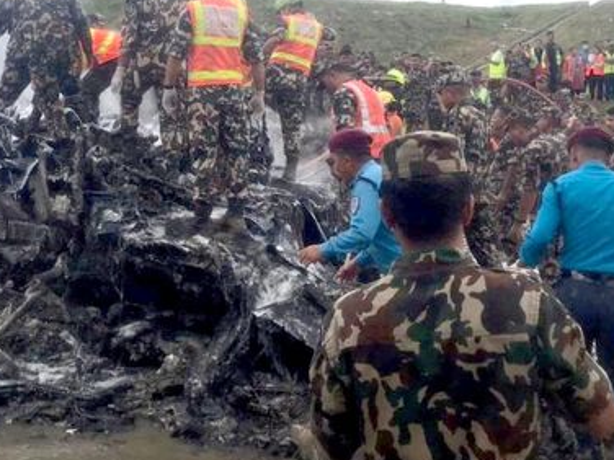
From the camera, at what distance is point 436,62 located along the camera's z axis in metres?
16.4

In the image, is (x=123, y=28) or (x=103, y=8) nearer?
(x=123, y=28)

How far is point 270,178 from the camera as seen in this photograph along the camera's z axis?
8476 mm

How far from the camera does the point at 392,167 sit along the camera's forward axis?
2.20 m

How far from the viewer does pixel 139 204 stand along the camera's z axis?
6976mm

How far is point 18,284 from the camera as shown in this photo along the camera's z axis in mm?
7248

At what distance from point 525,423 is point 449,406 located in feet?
0.57

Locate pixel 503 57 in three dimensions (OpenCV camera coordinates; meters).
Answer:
(4.82, -4.23, 24.23)

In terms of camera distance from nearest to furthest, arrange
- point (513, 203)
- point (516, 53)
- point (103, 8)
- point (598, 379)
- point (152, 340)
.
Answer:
point (598, 379), point (152, 340), point (513, 203), point (516, 53), point (103, 8)

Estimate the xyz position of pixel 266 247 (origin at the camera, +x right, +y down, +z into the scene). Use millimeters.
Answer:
(-254, 108, 6225)

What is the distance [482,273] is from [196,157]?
15.1ft

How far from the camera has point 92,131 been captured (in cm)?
757

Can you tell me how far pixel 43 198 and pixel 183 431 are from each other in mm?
2573

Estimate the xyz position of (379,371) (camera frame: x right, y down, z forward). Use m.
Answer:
(0.16, 0.31, 2.17)

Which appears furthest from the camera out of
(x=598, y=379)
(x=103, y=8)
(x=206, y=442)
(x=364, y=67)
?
(x=103, y=8)

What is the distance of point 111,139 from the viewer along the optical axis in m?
7.57

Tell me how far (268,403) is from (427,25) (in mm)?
38499

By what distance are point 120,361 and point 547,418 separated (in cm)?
283

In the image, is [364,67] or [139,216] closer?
[139,216]

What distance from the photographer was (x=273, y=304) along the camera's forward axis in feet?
18.8

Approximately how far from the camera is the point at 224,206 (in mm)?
6859

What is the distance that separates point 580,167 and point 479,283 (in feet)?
9.36

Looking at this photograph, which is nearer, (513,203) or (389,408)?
(389,408)
